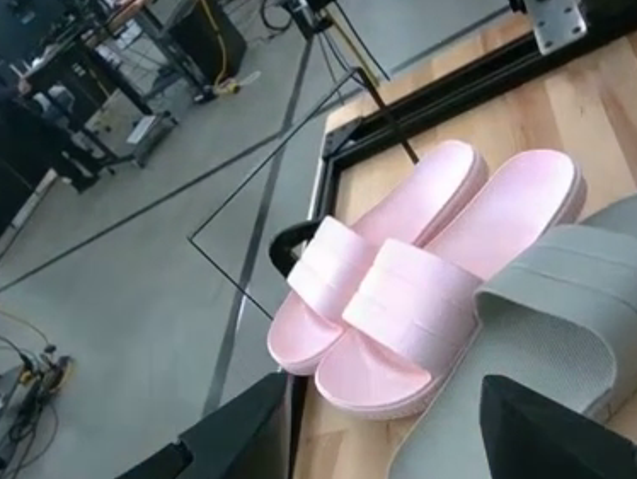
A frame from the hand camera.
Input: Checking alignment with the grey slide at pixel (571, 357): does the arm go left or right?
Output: right
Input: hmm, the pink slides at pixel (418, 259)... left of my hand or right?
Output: right
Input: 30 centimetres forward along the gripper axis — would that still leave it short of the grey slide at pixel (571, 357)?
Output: No
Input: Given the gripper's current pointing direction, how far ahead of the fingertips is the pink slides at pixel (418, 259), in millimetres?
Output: 274
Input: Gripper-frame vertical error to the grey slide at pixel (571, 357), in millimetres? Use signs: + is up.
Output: -98
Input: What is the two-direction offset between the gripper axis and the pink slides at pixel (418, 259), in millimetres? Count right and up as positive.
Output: 45, -49
